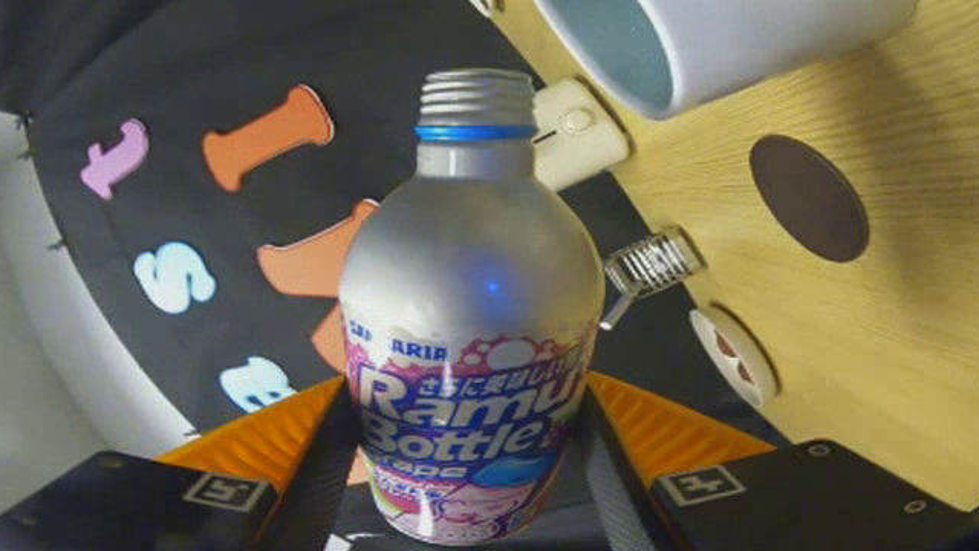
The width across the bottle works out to 6 cm.
